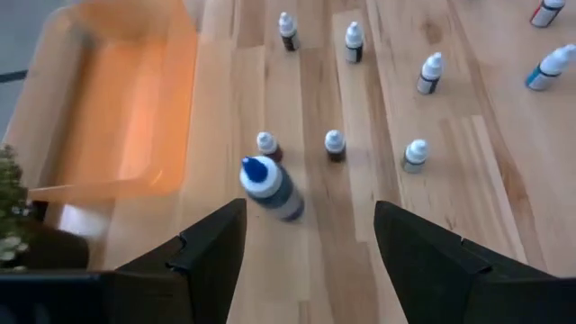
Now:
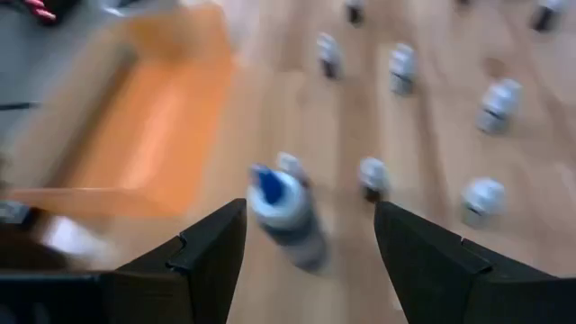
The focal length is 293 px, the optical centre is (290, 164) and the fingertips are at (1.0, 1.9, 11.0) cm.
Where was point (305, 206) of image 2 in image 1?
[284, 178]
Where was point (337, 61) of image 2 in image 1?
[293, 33]
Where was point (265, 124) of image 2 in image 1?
[236, 101]
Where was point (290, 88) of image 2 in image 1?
[254, 63]
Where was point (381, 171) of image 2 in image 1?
[341, 138]
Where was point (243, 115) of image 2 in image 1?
[215, 94]
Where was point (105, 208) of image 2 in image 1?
[106, 193]
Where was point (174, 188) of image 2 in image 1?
[165, 171]
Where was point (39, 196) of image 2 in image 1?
[40, 193]
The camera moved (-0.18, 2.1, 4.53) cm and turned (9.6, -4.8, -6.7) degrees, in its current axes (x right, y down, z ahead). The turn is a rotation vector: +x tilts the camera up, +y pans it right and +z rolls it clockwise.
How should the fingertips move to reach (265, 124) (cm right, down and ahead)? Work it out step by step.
Same point in image 1: (236, 101)
Lens distortion: small
Without the rotation = (236, 101) rotated by (-9.6, 4.8, 6.7) degrees = (267, 147)
Disparity in y = 147 - 124 = 23 px
Pixels from centre = 147 - 164 = -17 px
Depth = (focal length · move down - pixels from centre · move ahead) / disparity = (293 · 2.1 - (-17) · 4.53) / 23 = (615.3 - (-77.01)) / 23 = 692.31 / 23 = 30.1 cm
Right of the camera = (x - centre x) · depth / focal length = (265 - 290) · 30.1 / 293 = -2.6 cm
Down from the camera = (y - centre y) · depth / focal length = (124 - 164) · 30.1 / 293 = -4.1 cm
Offset = (right, down, depth) - fingertips = (-2.6, -4.1, 30.1) - (1.0, 1.9, 11.0) = (-3.6, -6.0, 19.1) cm
Between the fingers? no
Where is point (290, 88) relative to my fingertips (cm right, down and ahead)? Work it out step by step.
Same point in image 1: (254, 63)
Lens distortion: small
Without the rotation = (254, 63) rotated by (-9.6, 4.8, 6.7) degrees = (288, 114)
Disparity in y = 114 - 88 = 26 px
Pixels from centre = 114 - 164 = -50 px
Depth = (focal length · move down - pixels from centre · move ahead) / disparity = (293 · 2.1 - (-50) · 4.53) / 26 = (615.3 - (-226.5)) / 26 = 841.8 / 26 = 32.4 cm
Right of the camera = (x - centre x) · depth / focal length = (290 - 290) · 32.4 / 293 = 0.0 cm
Down from the camera = (y - centre y) · depth / focal length = (88 - 164) · 32.4 / 293 = -8.4 cm
Offset = (right, down, depth) - fingertips = (0.0, -8.4, 32.4) - (1.0, 1.9, 11.0) = (-1.0, -10.3, 21.4) cm
Between the fingers? no
